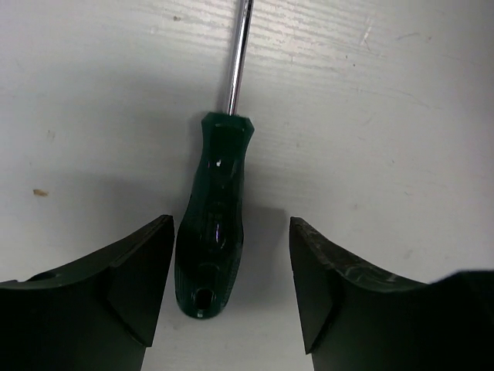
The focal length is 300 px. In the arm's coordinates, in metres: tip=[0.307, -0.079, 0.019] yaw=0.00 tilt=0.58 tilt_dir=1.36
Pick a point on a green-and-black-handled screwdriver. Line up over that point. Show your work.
Green-and-black-handled screwdriver: pixel (214, 232)
Where the gripper would land: (230, 222)
Gap right in the picture ~ -0.009 m
Gap up in the picture ~ 0.006 m, ignoring height (the point only appears below the landing spot because of the viewpoint)
Picture right, in the arm's axes = (cos(yaw), sin(yaw)) = (cos(0.00), sin(0.00)) = (1.000, 0.000)
Picture up, in the arm's axes = (-sin(yaw), cos(yaw)) = (0.000, 1.000)
Move = gap right * picture right + gap up * picture up = -0.009 * (1.000, 0.000) + 0.006 * (0.000, 1.000) = (-0.009, 0.006) m
Goal = tip + move = (0.307, -0.079) + (-0.009, 0.006) = (0.298, -0.073) m
Distance to move = sqrt((-0.009)**2 + 0.006**2) = 0.011 m
Lined up to begin with (within 0.02 m)? 0.011 < 0.02, so yes
